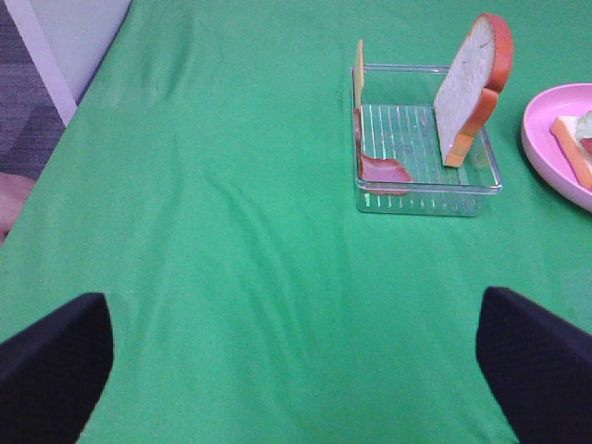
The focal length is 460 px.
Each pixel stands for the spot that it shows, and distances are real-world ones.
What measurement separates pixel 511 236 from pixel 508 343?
37.3 centimetres

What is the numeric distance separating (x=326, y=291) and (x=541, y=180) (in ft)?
0.889

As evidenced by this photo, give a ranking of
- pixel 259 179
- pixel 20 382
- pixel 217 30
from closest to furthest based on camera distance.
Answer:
pixel 20 382 → pixel 259 179 → pixel 217 30

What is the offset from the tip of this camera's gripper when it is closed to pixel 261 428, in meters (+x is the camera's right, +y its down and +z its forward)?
(-0.024, 0.132, 0.210)

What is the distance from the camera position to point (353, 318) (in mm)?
385

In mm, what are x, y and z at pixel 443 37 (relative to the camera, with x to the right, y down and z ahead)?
(218, -240, 672)

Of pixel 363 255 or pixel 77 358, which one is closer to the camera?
pixel 77 358

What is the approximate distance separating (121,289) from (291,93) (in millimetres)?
317

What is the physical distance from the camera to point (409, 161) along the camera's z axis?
505 millimetres

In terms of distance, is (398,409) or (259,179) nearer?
(398,409)

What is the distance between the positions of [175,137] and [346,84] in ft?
0.756

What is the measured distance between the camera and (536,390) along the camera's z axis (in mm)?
97

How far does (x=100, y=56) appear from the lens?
623 millimetres

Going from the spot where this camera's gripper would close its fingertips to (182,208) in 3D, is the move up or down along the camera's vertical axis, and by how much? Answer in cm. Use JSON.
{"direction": "up", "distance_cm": 2.5}

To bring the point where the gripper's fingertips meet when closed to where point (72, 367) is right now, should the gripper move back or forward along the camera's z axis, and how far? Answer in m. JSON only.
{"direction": "back", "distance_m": 0.020}

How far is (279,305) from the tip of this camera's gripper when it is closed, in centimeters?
27.7

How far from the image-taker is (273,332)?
377 mm

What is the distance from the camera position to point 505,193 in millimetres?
479

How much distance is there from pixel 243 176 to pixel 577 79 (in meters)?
0.466

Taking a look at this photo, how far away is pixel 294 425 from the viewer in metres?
0.333

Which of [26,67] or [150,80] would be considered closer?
[150,80]

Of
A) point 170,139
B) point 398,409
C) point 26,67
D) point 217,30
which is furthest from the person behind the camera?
point 26,67

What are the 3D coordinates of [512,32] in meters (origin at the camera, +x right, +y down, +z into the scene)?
(0.324, -0.250, 0.683)

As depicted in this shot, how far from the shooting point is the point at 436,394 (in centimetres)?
34.8

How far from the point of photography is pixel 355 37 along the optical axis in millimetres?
669

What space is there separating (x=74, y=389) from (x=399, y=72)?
52.0 centimetres

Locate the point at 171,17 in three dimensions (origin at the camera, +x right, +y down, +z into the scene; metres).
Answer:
(-0.186, -0.280, 0.697)
